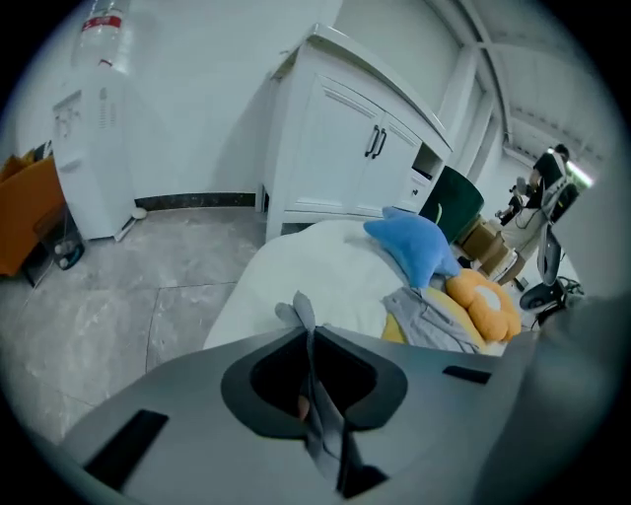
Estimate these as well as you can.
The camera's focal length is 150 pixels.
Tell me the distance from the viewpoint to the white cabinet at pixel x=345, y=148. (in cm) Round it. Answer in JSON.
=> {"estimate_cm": 44}
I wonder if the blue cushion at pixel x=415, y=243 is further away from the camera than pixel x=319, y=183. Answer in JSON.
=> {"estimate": false}
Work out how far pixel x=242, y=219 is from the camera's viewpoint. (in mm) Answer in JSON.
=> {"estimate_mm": 774}
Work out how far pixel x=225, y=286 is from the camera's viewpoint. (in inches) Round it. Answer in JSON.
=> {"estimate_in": 18}
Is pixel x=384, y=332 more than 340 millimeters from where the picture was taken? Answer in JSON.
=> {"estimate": false}
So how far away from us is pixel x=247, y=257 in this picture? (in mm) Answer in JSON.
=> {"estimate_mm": 585}
